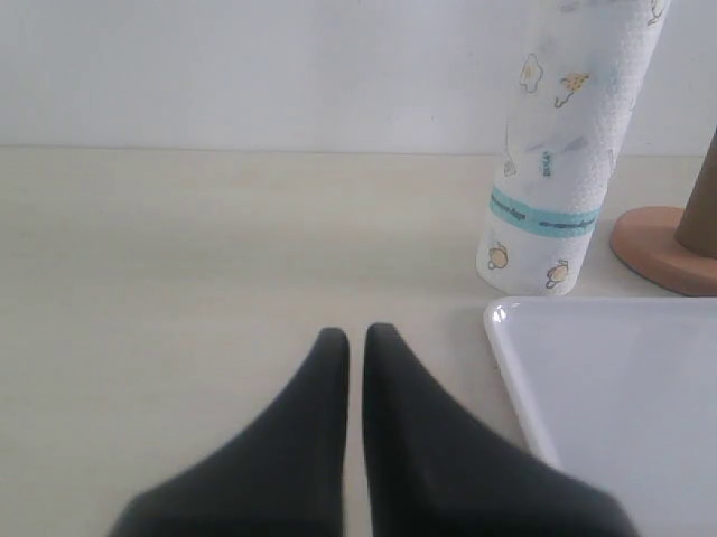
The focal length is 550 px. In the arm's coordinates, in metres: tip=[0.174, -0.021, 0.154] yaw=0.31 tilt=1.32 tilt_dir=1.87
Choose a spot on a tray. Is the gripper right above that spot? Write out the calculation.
Tray: pixel (605, 392)
Where the gripper would land: below the picture
Offset right in the picture ≈ 0.166 m
Offset up in the picture ≈ 0.156 m
Picture right, in the arm's axes = (cos(yaw), sin(yaw)) = (cos(0.31), sin(0.31)) = (0.952, 0.305)
Picture up, in the arm's axes = (-sin(yaw), cos(yaw)) = (-0.305, 0.952)
Move = offset right × picture right + offset up × picture up = 0.166 × (0.952, 0.305) + 0.156 × (-0.305, 0.952) = (0.110, 0.199) m
Goal = tip + move = (0.174, -0.021) + (0.110, 0.199) = (0.284, 0.178) m
Length of the move = √(0.110² + 0.199²) = 0.227 m
Lined up (within 0.02 m)? 0.227 ≥ 0.02, so no
